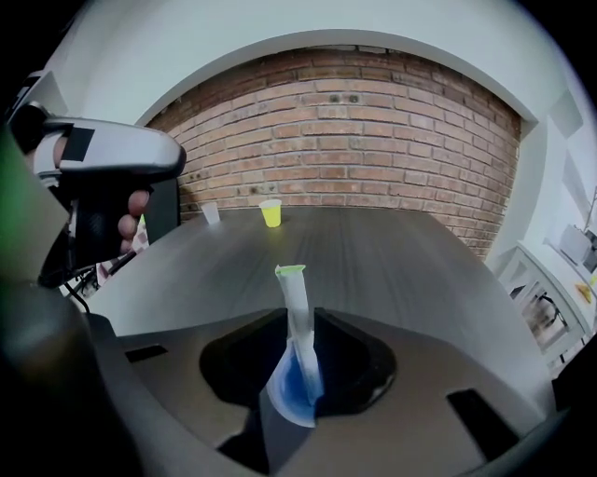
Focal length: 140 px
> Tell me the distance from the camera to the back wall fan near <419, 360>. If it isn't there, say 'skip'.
skip
> Checking: how far is the brick wall near <336, 121> from my camera right now? If it isn't there, say 'skip'.
42.7 centimeters
> Find the depth of the spot at <274, 241>.
39.1 centimeters
> I'm wondering how far the spot at <424, 191> is from the spot at <195, 306>.
84.9 centimeters
